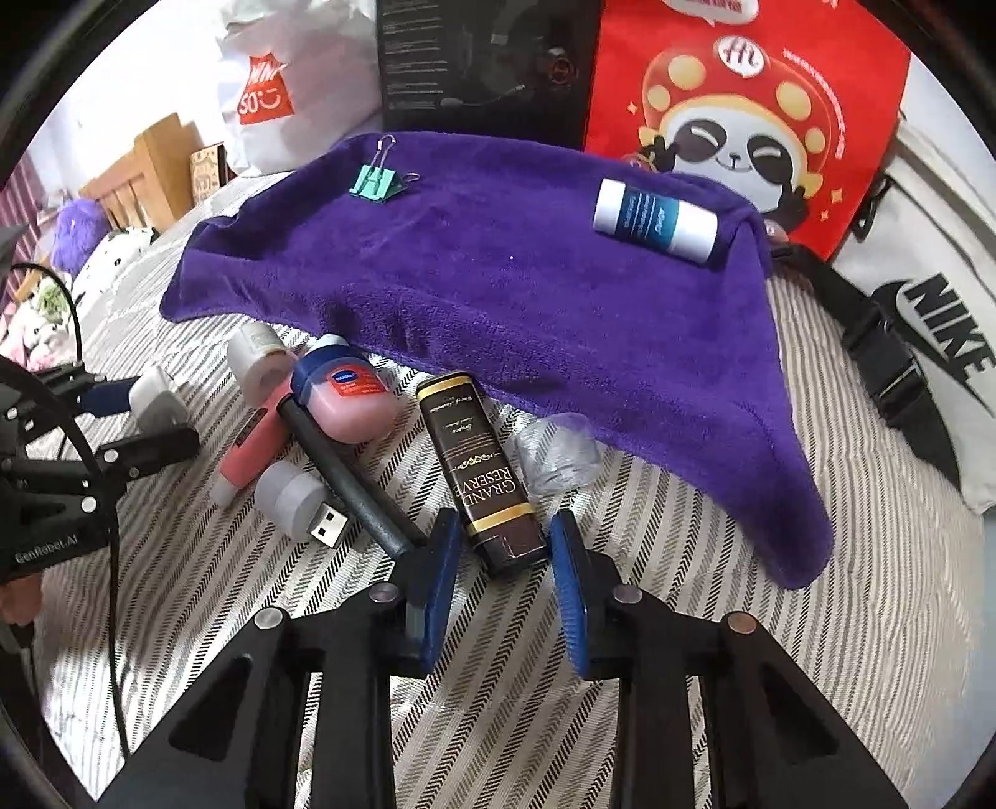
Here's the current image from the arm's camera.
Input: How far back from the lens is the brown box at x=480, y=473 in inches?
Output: 4.9 inches
